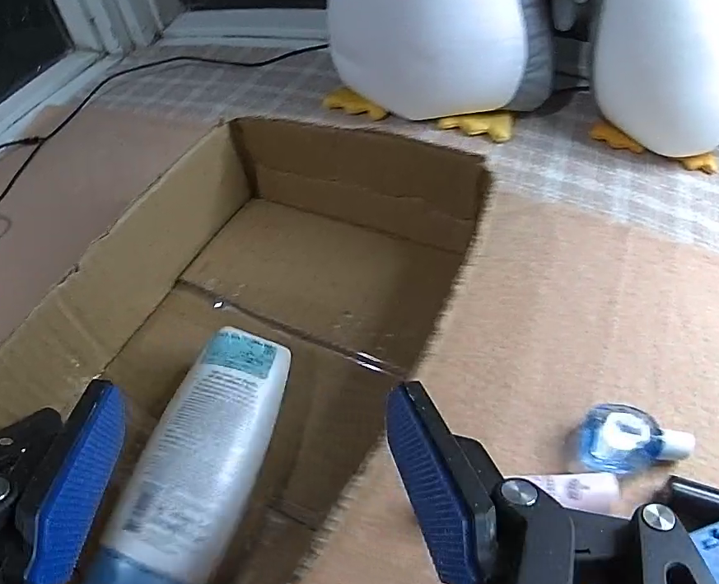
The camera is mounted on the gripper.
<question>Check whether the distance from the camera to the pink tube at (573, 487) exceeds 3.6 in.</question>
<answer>yes</answer>
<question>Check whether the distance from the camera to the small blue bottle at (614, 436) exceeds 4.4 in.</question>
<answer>yes</answer>
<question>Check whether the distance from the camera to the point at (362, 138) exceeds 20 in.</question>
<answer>no</answer>
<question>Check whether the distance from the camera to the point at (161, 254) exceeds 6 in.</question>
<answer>yes</answer>
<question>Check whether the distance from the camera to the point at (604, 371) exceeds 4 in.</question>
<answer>yes</answer>
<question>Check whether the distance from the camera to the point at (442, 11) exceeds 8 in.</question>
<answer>yes</answer>
